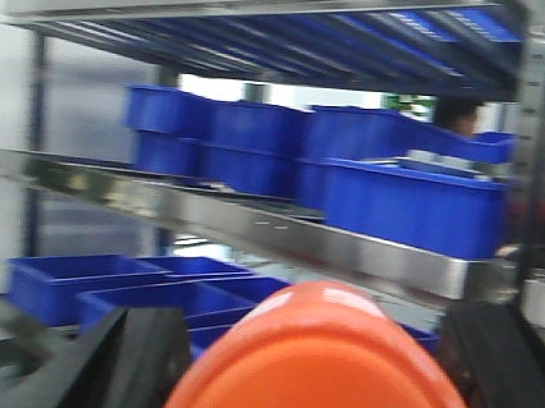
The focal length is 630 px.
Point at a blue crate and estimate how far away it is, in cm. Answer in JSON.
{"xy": [444, 214], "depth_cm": 124.7}
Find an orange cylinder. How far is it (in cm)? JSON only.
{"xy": [316, 402], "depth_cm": 8.9}
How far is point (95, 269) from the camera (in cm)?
254.9
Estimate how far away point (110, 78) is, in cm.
268.4
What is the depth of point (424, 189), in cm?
127.7
